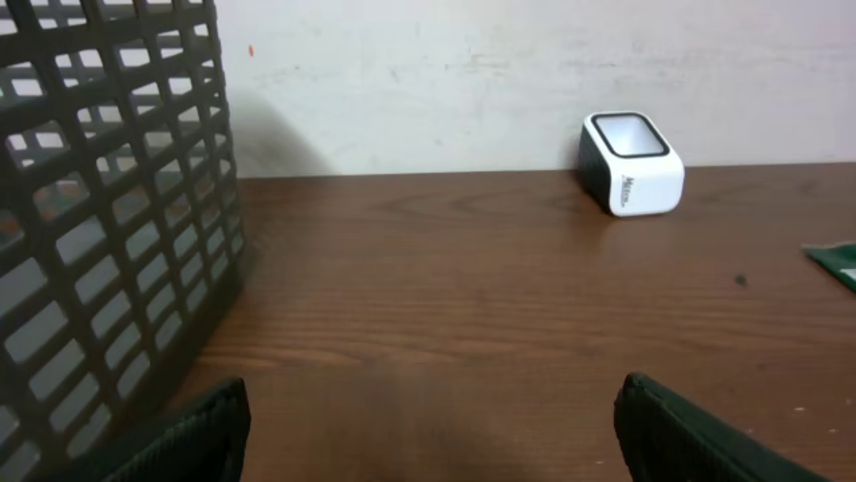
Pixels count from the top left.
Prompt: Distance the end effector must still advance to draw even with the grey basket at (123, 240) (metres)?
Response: Still 0.131 metres.

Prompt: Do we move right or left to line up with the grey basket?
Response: The grey basket? left.

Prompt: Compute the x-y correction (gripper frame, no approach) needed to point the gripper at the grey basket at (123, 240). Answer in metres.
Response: The gripper should go 0.160 metres to the left and 0.026 metres down.

